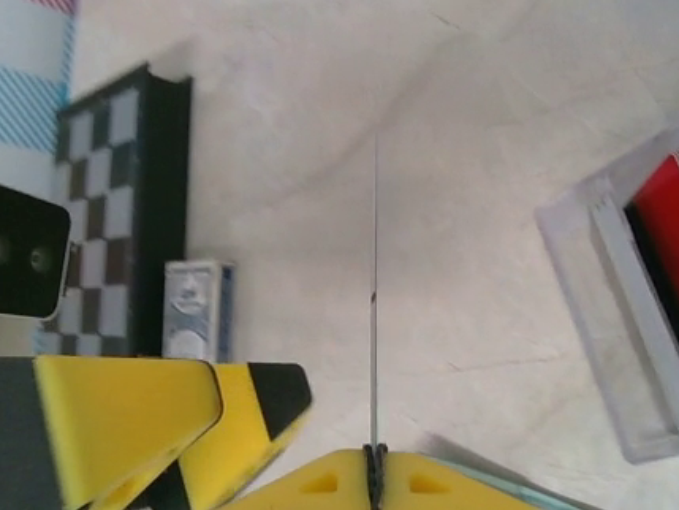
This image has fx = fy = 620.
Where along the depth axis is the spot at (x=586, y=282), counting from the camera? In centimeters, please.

28cm, roughly.

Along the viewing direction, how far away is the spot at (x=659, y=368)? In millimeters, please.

203mm.

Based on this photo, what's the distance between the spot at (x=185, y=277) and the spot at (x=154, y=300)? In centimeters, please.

Looks like 4cm.

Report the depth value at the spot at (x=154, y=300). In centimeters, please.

Around 49cm.

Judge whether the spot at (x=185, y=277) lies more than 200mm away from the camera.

Yes

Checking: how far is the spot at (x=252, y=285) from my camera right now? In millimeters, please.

Depth: 449mm.

